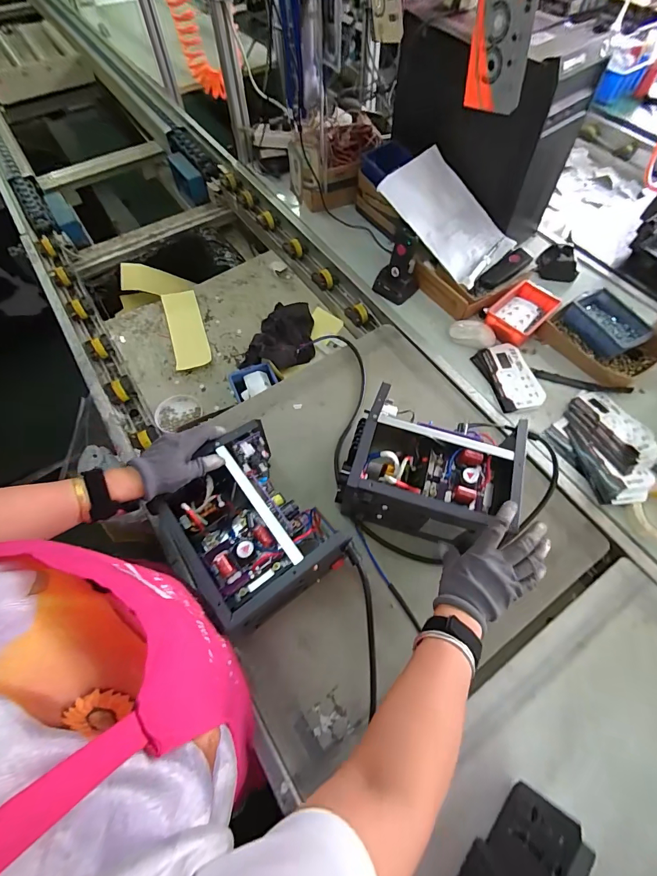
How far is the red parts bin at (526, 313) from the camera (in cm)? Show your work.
Edge pixels: (496, 338), (545, 290)
Physical size: about 15.1 cm
Apparent size = sqrt((545 - 496)^2 + (338 - 290)^2) = 69 px
Focal length: about 380 px
Depth = focal length * physical size / apparent size = 380 * 15.1 / 69 = 83.2 cm
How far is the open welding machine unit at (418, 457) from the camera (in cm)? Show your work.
Edge pixels: (341, 466), (520, 514)
Physical size: about 29.0 cm
Apparent size = sqrt((520 - 341)^2 + (514 - 466)^2) = 185 px
Depth = focal length * physical size / apparent size = 380 * 29.0 / 185 = 59.6 cm
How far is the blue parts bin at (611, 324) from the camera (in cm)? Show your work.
Edge pixels: (577, 299), (632, 349)
Physical size: about 15.7 cm
Apparent size = sqrt((632 - 577)^2 + (349 - 299)^2) = 74 px
Depth = focal length * physical size / apparent size = 380 * 15.7 / 74 = 80.6 cm
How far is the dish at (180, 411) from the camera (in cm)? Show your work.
Edge pixels: (154, 413), (202, 413)
Physical size: about 10.7 cm
Apparent size = 202 - 154 = 48 px
Depth = focal length * physical size / apparent size = 380 * 10.7 / 48 = 84.7 cm
